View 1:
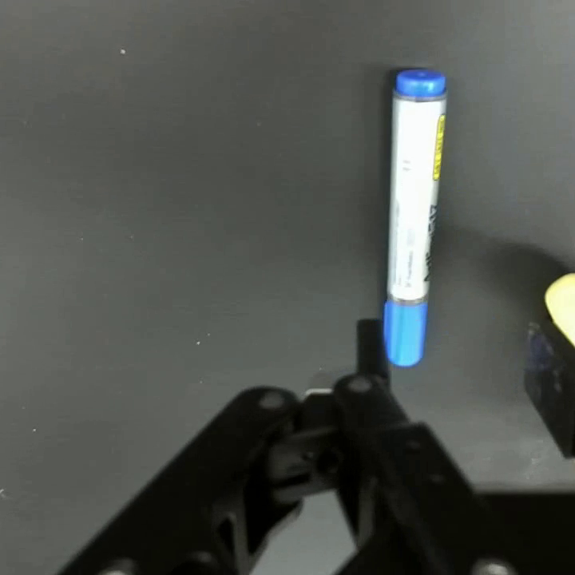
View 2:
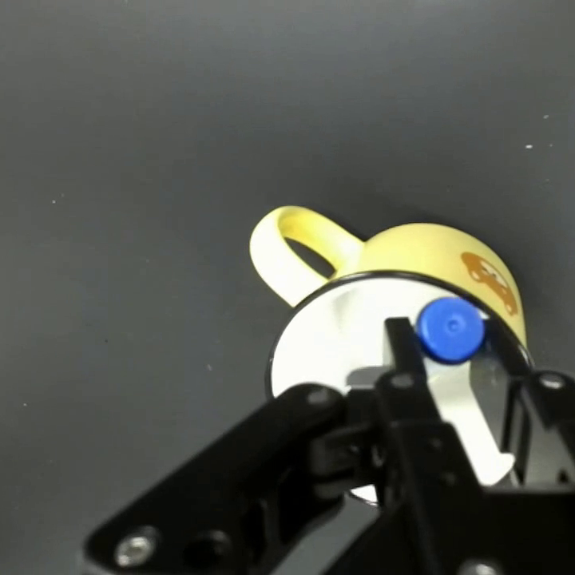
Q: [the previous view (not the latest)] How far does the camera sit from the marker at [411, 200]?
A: About 0.234 m.
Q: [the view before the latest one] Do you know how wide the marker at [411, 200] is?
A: Around 0.020 m across.
